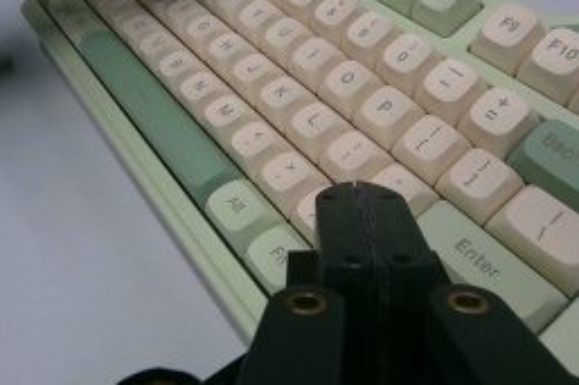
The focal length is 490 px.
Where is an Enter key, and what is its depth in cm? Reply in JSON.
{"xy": [483, 260], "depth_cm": 12.3}
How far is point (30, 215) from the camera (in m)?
0.207
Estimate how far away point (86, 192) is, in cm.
20.7
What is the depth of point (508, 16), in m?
0.155
